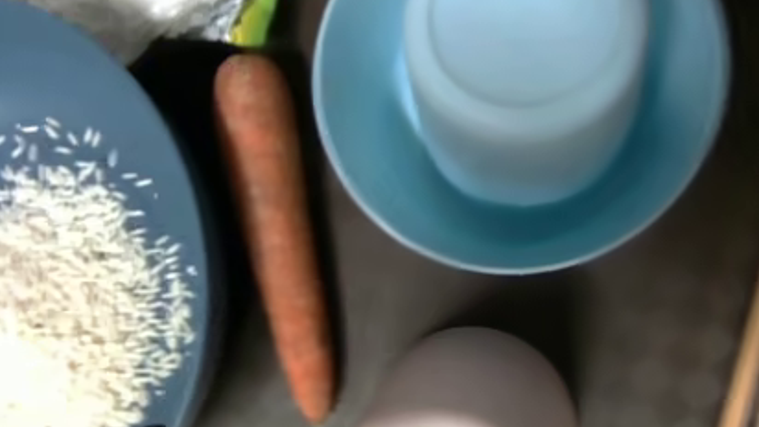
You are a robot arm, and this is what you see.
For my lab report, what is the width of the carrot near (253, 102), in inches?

The carrot near (253, 102): about 0.8 in.

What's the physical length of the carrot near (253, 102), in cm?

It measures roughly 12.9 cm.

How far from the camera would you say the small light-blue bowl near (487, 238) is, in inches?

Roughly 7.7 in.

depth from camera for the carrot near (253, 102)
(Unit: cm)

Depth: 20.5 cm.

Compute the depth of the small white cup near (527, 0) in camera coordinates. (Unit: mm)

Around 135 mm.

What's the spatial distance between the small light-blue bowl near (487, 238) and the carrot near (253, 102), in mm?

Around 93 mm.

